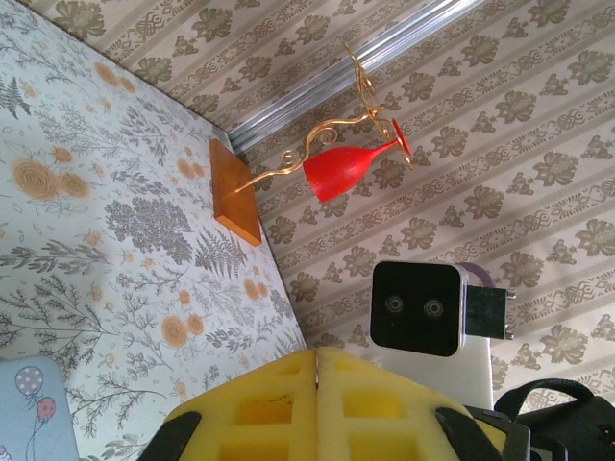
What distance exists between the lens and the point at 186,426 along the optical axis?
60 mm

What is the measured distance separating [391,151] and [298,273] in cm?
33.3

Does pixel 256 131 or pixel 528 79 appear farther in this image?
pixel 256 131

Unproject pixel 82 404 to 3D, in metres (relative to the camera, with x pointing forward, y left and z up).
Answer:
(0.317, 0.196, -0.149)

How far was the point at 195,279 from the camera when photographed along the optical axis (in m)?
0.534

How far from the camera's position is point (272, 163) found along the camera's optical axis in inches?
35.52

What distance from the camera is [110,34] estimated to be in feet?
1.866

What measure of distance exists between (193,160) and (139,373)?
41.4 centimetres

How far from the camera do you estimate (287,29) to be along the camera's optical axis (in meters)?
0.695

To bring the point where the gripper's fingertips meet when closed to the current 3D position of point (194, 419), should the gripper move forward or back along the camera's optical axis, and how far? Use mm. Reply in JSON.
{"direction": "back", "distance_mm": 32}

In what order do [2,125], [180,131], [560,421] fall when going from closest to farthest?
[560,421] → [2,125] → [180,131]

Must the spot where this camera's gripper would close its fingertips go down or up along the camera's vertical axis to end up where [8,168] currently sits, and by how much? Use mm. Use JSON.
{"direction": "up", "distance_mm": 94}

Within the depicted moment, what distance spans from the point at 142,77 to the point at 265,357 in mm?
535

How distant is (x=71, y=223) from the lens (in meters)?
0.391

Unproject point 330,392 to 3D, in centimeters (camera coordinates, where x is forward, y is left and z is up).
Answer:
(6.9, -0.4, -3.0)

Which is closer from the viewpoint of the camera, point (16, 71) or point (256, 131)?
point (16, 71)

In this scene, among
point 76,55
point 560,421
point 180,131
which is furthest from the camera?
point 180,131

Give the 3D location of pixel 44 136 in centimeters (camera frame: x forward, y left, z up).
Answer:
(41.0, 29.5, 10.4)

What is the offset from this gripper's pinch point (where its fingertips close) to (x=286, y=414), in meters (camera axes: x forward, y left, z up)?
(-0.022, 0.006, -0.001)

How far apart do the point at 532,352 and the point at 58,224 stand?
739 mm

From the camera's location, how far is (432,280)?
0.169m

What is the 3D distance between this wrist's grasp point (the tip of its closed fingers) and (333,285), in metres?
0.715

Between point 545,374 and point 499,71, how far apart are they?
574 millimetres

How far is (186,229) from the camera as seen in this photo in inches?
22.49

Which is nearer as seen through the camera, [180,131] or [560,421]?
[560,421]

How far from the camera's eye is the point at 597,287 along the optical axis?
63.1 centimetres

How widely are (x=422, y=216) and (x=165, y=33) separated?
0.566 metres
